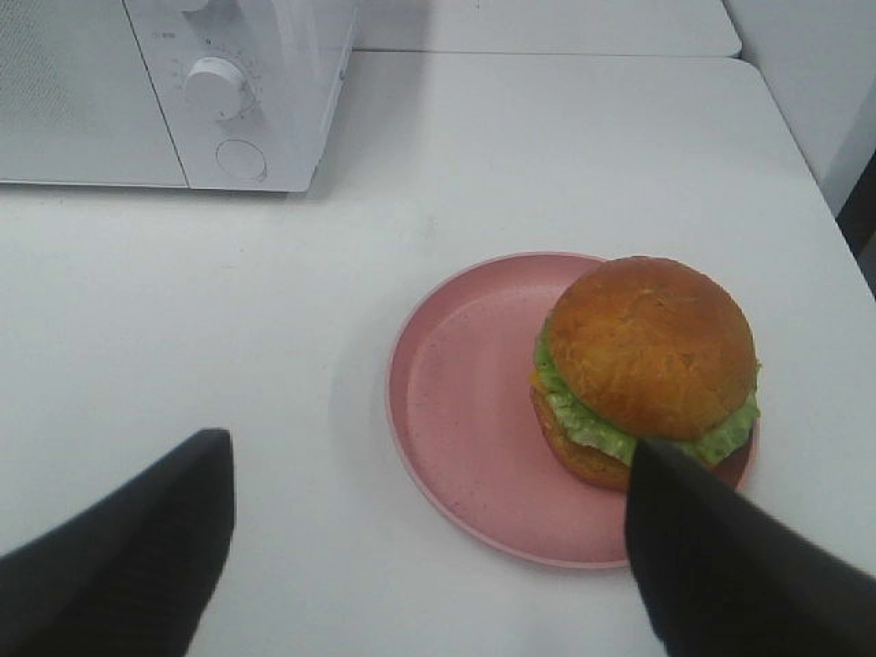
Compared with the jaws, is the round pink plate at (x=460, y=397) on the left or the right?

Right.

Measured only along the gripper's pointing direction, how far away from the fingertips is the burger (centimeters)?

18.0 cm.

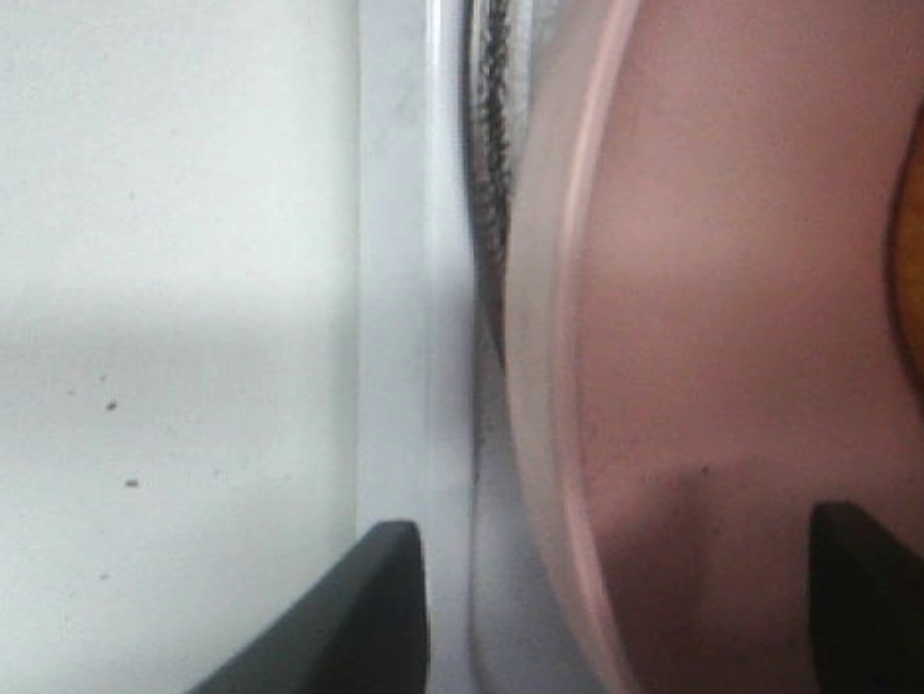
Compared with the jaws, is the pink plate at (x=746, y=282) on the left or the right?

Right.

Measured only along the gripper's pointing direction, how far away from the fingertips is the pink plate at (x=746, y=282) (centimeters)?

5.7 cm.

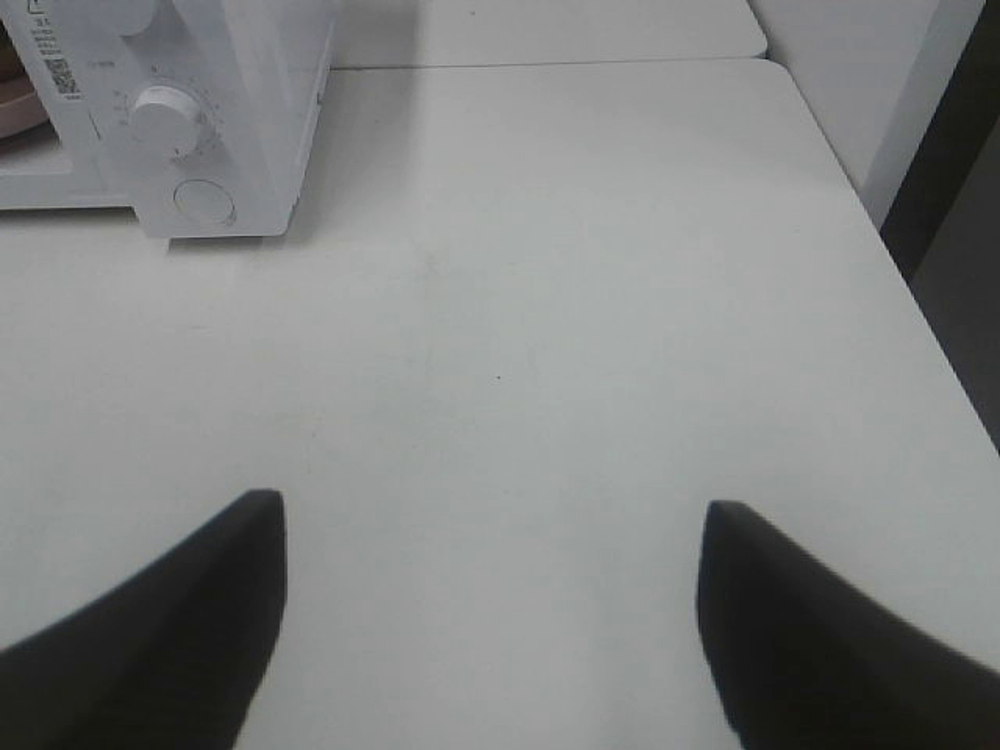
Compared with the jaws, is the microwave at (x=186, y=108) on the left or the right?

Left.

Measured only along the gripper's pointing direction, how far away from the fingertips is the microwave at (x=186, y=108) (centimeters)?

34.9 cm.

